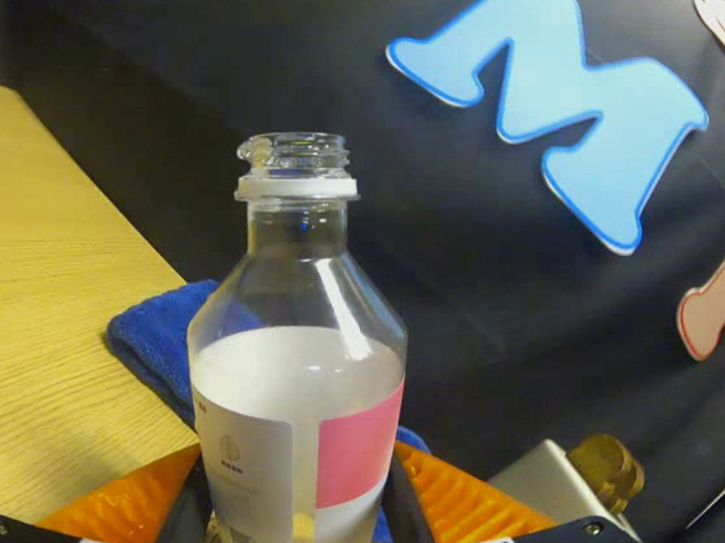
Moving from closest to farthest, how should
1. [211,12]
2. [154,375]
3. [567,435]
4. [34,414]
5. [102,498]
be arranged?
[102,498] < [34,414] < [154,375] < [211,12] < [567,435]

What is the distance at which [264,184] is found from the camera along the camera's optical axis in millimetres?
90

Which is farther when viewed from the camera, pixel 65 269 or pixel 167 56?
pixel 167 56

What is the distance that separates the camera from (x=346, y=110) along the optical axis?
40.8cm

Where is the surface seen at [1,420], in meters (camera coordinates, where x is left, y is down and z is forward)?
(0.175, 0.087, 0.131)

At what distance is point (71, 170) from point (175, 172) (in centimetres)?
16.9

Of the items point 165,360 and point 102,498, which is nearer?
point 102,498

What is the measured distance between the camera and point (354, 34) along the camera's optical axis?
1.296ft

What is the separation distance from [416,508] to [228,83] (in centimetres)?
47.2

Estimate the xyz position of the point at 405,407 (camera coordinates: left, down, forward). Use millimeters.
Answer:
(-55, 178, 450)

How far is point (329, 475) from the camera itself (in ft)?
0.291

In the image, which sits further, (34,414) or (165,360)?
(165,360)

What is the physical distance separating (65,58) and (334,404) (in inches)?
24.70

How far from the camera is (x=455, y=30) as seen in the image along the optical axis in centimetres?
39.5

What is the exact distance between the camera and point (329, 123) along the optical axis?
0.409m

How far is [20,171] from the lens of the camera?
32.8cm

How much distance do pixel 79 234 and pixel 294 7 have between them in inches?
15.22

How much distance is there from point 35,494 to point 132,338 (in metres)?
0.147

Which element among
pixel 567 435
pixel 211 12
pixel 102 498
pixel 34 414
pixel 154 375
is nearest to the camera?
pixel 102 498

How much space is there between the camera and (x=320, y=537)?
0.096m

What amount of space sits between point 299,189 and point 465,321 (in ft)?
1.234

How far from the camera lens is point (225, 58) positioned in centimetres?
39.8

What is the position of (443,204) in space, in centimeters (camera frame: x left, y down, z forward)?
(-8.6, -7.8, 42.0)
